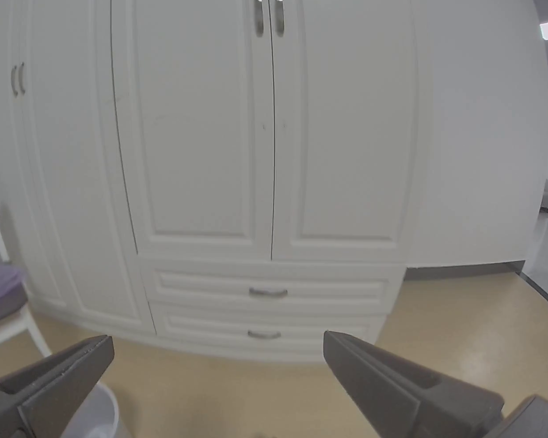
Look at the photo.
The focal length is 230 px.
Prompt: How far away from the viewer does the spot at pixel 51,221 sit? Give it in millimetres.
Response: 545 millimetres

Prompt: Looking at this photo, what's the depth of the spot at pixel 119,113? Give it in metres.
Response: 0.46 metres

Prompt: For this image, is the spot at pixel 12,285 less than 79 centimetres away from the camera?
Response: Yep

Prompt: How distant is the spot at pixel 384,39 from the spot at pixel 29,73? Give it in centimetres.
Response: 100 centimetres

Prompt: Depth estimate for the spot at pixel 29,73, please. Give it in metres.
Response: 0.37 metres

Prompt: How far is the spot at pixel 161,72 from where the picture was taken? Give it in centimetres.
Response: 44 centimetres

